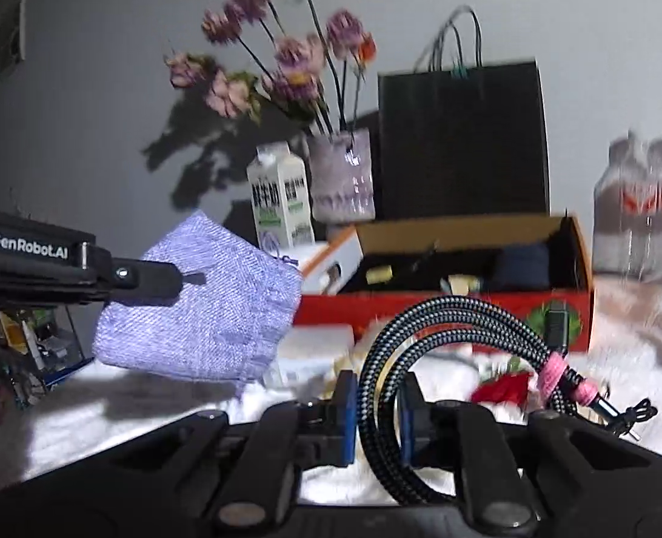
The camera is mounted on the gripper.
### What is the distance between the camera and point (108,38)?
About 1.099m.

### Q: distance between point (14,122) and point (193,247)?
About 2.037m.

### Estimate, in the real 3D scene, the distance from point (108,38) to point (578,428).
About 1.441m.

### Can you see whether point (14,122) or point (193,247) is farther from the camera?
Point (14,122).

### is point (66,154) nearer to camera compared to point (575,54)
Answer yes or no.
No.

### checking depth order, point (578,428) or point (621,169) nearer the camera?
Point (578,428).

### How far is point (621,169) from point (66,154)?
About 1.619m.

